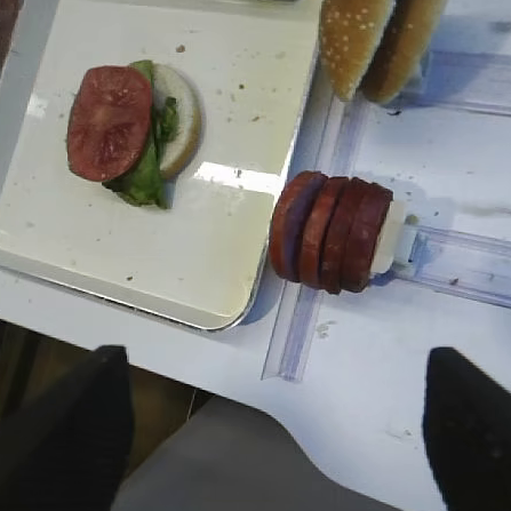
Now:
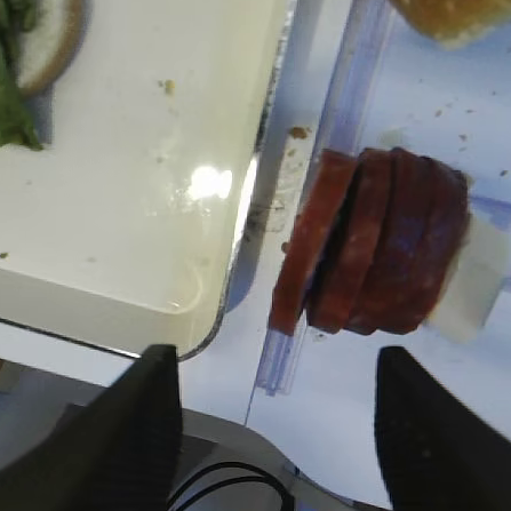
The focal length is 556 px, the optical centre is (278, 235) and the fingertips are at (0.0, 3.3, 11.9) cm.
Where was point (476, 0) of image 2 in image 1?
[348, 64]
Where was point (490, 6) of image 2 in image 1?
[354, 65]
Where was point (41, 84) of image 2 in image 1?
[172, 170]
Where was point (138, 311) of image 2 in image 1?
[204, 314]
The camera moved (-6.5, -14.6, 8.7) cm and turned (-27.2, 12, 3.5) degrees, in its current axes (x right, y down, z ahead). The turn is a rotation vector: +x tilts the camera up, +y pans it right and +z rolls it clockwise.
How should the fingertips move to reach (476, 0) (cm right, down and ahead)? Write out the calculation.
Match in image 1: (348, 64)
Lens distortion: small
Without the rotation = (348, 64) rotated by (27.2, -12, -3.5) degrees = (208, -309)
Parallax in y = -309 - 0 = -309 px
Pixels from centre = -309 - 235 = -544 px
Depth = (focal length * move down - pixels from centre * move ahead) / parallax = (556 * (-14.6) - (-544) * 8.7) / (-309) = (-8117.6 - (-4732.8)) / (-309) = -3384.8 / (-309) = 11.0 cm
Right of the camera = (x - centre x) * depth / focal length = (476 - 278) * 11.0 / 556 = 3.9 cm
Down from the camera = (y - centre y) * depth / focal length = (0 - 235) * 11.0 / 556 = -4.6 cm
Offset = (right, down, depth) - fingertips = (3.9, -4.6, 11.0) - (0.0, 3.3, 11.9) = (3.9, -7.9, -0.9) cm
Would closing now pinch that exact spot? no
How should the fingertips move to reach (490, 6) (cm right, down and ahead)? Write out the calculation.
Match in image 1: (354, 65)
Lens distortion: small
Without the rotation = (354, 65) rotated by (27.2, -12, -3.5) degrees = (216, -306)
Parallax in y = -306 - 6 = -312 px
Pixels from centre = -306 - 235 = -541 px
Depth = (focal length * move down - pixels from centre * move ahead) / parallax = (556 * (-14.6) - (-541) * 8.7) / (-312) = (-8117.6 - (-4706.7)) / (-312) = -3410.9 / (-312) = 10.9 cm
Right of the camera = (x - centre x) * depth / focal length = (490 - 278) * 10.9 / 556 = 4.2 cm
Down from the camera = (y - centre y) * depth / focal length = (6 - 235) * 10.9 / 556 = -4.5 cm
Offset = (right, down, depth) - fingertips = (4.2, -4.5, 10.9) - (0.0, 3.3, 11.9) = (4.2, -7.8, -1.0) cm
Would closing now pinch that exact spot? no
